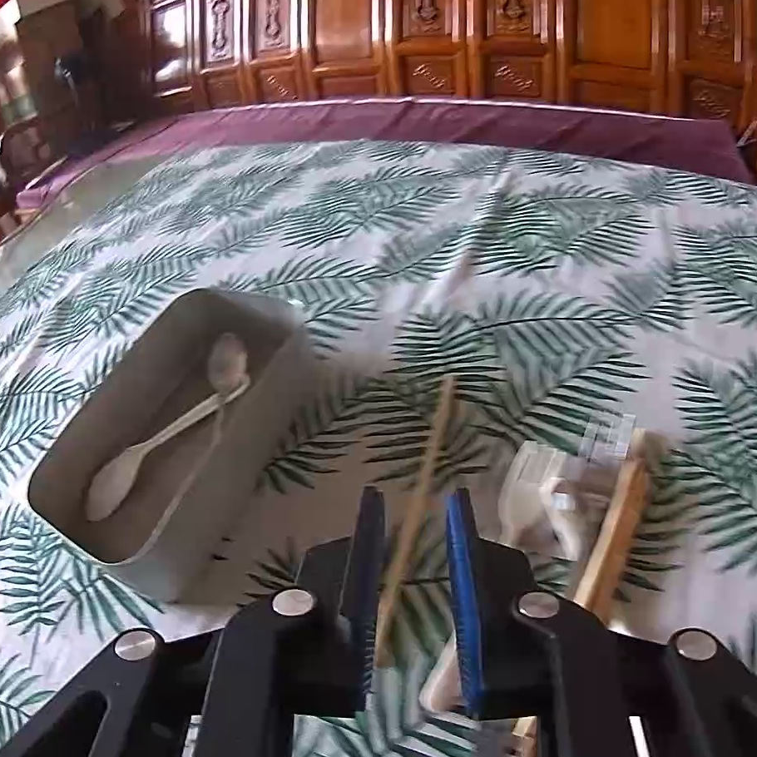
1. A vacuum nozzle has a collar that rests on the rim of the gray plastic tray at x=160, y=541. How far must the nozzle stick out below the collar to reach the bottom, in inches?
2.0
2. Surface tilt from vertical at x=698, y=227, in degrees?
90
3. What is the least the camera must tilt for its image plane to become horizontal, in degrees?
44
